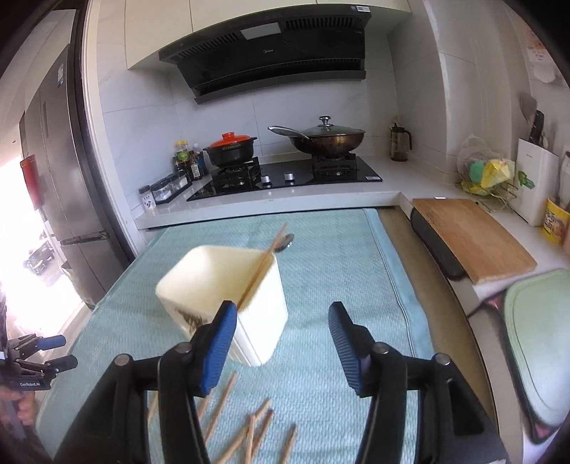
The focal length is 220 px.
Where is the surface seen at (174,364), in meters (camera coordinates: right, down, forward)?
(-0.039, 0.042, 0.064)

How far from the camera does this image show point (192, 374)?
6.4cm

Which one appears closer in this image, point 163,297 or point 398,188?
point 163,297

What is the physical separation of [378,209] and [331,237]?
22.4cm

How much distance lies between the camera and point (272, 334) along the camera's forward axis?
0.993ft

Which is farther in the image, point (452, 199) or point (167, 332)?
point (452, 199)

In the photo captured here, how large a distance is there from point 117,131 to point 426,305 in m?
1.18

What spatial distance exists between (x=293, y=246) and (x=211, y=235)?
27.5 cm

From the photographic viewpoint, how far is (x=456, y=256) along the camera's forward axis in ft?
1.01

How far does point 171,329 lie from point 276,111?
1.11m

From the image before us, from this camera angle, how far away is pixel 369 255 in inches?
18.55

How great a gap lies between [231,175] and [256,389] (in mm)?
850

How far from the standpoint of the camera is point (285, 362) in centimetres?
29.6

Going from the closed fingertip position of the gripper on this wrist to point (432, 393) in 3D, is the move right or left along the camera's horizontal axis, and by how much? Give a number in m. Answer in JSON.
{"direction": "right", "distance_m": 0.051}

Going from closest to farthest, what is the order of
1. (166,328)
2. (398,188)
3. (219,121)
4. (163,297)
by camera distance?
(163,297) → (166,328) → (398,188) → (219,121)

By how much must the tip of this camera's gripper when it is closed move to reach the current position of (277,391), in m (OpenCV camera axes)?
(-0.007, 0.164, 0.127)

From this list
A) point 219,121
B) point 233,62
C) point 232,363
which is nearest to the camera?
point 232,363

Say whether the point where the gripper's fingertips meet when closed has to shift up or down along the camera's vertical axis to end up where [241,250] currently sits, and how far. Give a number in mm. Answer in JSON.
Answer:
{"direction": "up", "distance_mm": 30}

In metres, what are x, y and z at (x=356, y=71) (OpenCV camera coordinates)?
(0.357, -0.839, 0.756)

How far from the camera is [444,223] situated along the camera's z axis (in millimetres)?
383

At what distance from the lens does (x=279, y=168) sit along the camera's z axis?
100.6 cm

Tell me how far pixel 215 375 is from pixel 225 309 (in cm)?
3.9

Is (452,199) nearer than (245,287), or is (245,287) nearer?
(245,287)

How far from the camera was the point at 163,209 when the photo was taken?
32.64 inches

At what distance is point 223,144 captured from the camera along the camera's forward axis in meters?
0.82

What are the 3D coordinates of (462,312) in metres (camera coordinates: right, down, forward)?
(0.329, 0.120, 0.285)

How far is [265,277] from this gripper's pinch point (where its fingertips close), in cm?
14.2
